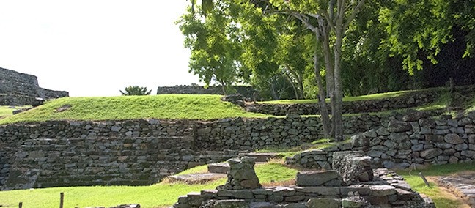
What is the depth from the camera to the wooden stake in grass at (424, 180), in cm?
942.6
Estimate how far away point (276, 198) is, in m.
7.496
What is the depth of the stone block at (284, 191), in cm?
752.0
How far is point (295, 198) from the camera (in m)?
7.473
